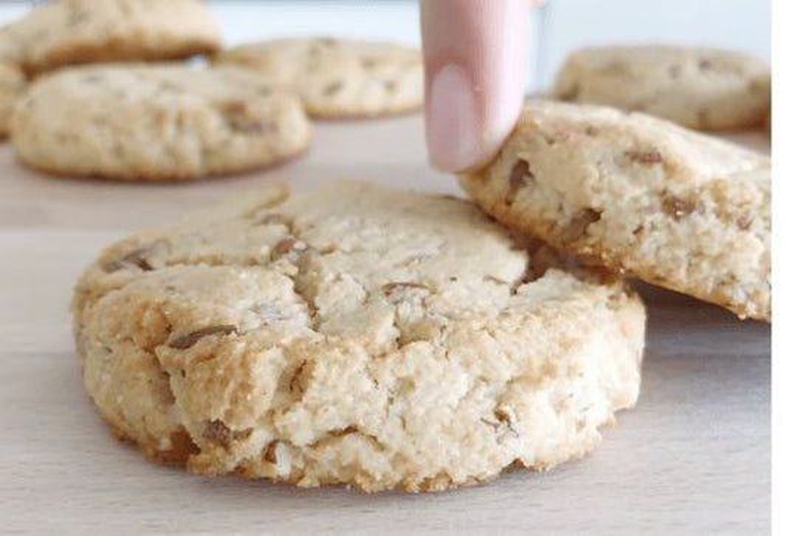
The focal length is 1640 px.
Q1. how long the pecan cookie @ column 352, row 343 in real life
Use mm. Answer in a sentence.
A1. I'd guess 63 millimeters.

Q2. Give me the direct distance from the pecan cookie @ column 352, row 343 to the pecan piece @ column 201, row 334. Use mm. Tell me briefly.
A2. Around 17 millimeters.

Q3. Give the depth of the pecan cookie @ column 352, row 343 relative to the camera. Use mm. Answer in a sentence.
A3. I'd say 179 millimeters.

